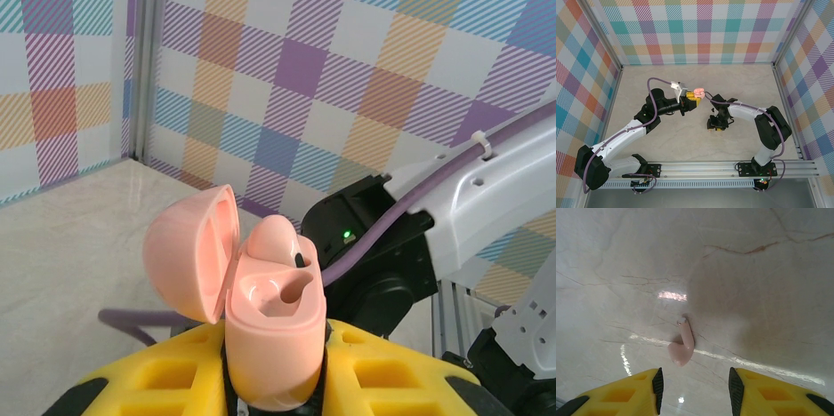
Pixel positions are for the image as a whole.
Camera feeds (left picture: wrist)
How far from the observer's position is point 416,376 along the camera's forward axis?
6.7 centimetres

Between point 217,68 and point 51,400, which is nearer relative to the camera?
point 51,400

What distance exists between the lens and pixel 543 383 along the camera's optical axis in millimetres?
352

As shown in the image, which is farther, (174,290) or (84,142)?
(84,142)

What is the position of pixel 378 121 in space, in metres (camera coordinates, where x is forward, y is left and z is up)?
(0.655, -0.188, 0.160)

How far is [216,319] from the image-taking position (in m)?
0.073

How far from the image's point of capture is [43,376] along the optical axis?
0.357 metres

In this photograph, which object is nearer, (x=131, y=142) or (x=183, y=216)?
(x=183, y=216)

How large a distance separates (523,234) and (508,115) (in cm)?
22.1

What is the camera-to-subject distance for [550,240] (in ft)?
2.069

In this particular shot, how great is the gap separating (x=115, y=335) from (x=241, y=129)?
0.487 meters

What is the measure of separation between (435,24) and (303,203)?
1.344 feet

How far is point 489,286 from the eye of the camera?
0.701 m

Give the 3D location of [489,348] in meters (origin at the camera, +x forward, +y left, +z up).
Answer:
(0.392, -0.238, -0.159)

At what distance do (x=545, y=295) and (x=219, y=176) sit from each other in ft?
2.138

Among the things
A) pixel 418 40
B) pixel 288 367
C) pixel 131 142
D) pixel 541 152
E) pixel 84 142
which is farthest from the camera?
pixel 131 142

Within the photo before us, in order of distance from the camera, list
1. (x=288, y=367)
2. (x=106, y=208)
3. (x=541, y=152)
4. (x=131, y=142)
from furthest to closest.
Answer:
1. (x=131, y=142)
2. (x=106, y=208)
3. (x=541, y=152)
4. (x=288, y=367)

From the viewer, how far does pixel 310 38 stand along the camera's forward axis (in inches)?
25.19

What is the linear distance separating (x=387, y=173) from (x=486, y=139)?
0.202 ft

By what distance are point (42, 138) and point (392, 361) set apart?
28.26 inches

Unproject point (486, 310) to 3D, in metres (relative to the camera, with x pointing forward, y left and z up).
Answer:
(0.665, -0.397, -0.196)

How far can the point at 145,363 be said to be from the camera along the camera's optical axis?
0.068 metres

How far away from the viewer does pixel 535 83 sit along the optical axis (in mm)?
550
